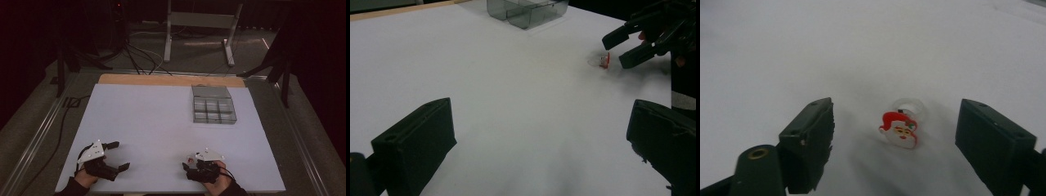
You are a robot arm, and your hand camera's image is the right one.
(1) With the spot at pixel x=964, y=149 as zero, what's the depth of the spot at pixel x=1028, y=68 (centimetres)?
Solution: Something like 5.9 cm.
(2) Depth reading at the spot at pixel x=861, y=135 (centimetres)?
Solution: The camera is 13.0 cm from the spot at pixel x=861, y=135.
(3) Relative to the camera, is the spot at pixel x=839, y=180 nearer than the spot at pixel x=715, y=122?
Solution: Yes
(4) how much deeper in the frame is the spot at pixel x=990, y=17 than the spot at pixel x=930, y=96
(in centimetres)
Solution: 3.6 cm.
